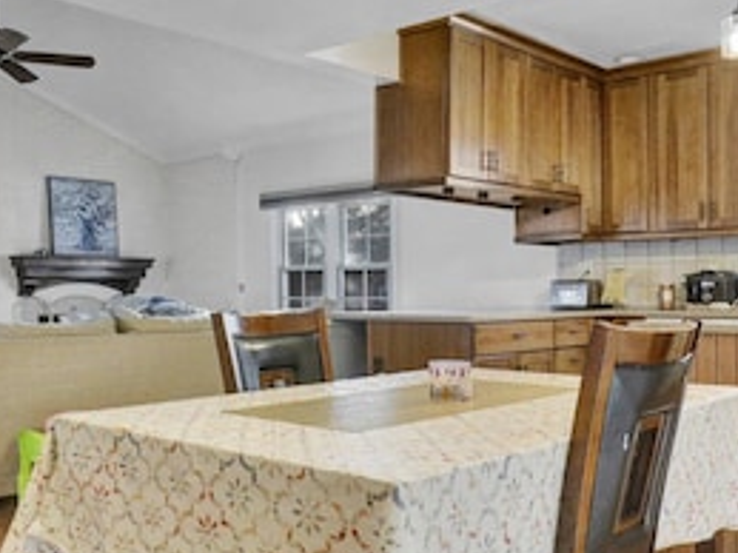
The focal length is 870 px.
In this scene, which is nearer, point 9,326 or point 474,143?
point 9,326

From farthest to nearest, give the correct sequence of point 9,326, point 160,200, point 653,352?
1. point 160,200
2. point 9,326
3. point 653,352

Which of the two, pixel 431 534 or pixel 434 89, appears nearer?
pixel 431 534

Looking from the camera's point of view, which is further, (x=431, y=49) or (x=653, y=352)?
(x=431, y=49)

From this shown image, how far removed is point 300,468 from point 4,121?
7.31 meters

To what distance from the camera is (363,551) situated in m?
1.23

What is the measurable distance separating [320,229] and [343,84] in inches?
59.6

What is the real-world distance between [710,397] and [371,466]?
4.02ft

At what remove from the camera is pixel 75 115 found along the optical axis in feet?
27.1

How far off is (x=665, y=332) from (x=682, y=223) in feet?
13.7

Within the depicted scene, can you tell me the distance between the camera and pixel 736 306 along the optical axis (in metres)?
5.23

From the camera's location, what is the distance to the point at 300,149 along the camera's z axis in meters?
7.77

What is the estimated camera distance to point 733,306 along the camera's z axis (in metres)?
5.25

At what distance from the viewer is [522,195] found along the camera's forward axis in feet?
17.6

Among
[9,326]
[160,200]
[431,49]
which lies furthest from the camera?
[160,200]

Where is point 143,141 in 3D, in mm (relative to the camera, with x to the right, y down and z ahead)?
(-2321, -1383, 8658)

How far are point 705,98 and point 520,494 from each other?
466 cm

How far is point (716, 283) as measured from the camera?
5.50m

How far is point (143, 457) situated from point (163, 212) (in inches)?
303

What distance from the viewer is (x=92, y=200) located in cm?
827

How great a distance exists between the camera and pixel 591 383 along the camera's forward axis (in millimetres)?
1541

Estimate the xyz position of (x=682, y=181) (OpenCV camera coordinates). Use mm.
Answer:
(1880, -582, 5620)

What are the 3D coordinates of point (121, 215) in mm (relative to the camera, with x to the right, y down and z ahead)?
(-2549, -626, 8610)
